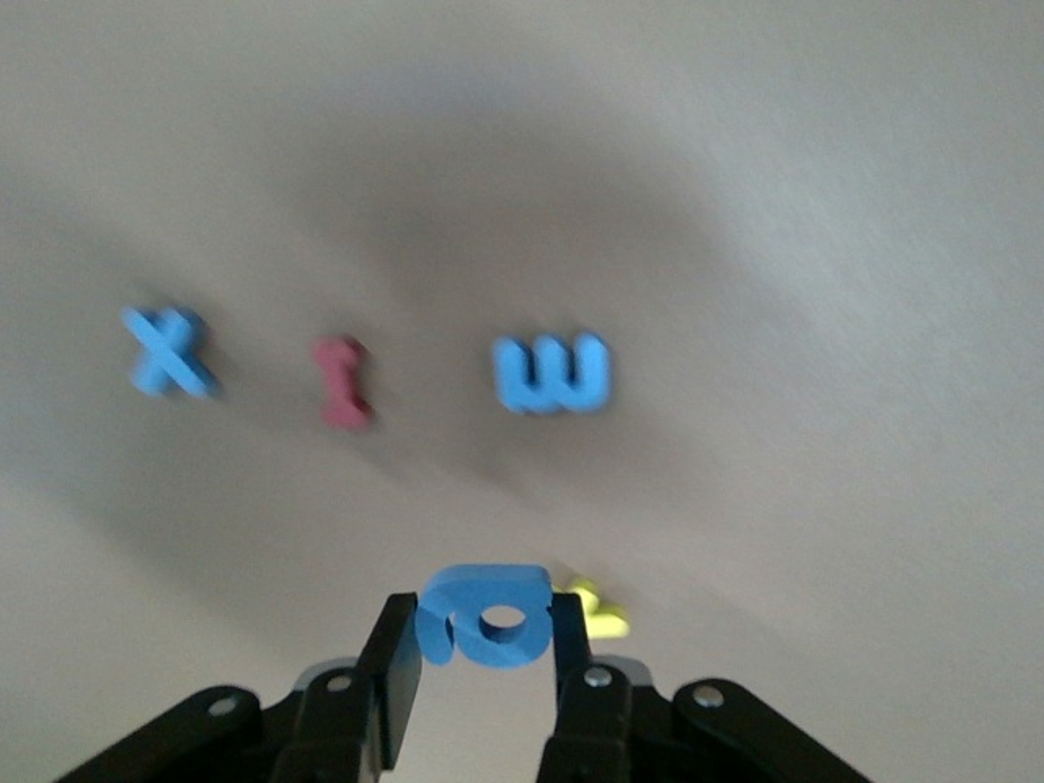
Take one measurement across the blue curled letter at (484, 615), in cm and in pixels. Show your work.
Real span ≈ 2.5 cm
Endpoints: (484, 565), (484, 664)
Span in pixels = 664 − 565 = 99 px
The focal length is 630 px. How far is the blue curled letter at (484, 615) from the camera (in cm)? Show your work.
Depth = focal length × real span ÷ span in pixels = 630 × 2.5 ÷ 99 = 15.9 cm
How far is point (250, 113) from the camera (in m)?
0.205
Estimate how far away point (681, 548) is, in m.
0.223
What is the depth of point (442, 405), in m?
0.222
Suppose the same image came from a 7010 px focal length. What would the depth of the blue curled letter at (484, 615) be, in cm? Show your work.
Depth = focal length × real span ÷ span in pixels = 7010 × 2.5 ÷ 99 = 177.0 cm
